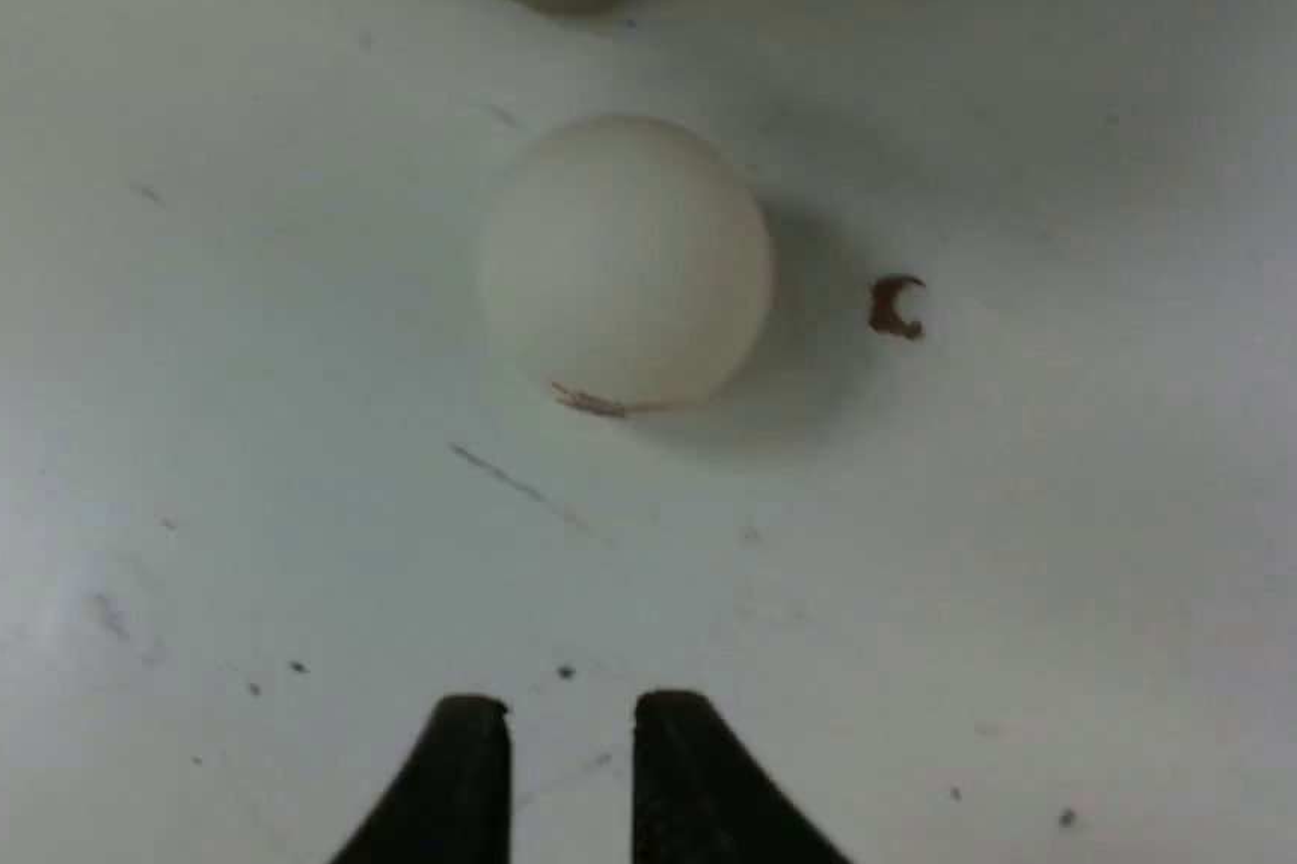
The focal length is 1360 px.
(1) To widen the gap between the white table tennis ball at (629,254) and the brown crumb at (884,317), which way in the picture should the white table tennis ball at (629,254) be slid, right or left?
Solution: left
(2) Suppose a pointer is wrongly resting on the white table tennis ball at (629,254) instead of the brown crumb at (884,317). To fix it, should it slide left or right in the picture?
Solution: right
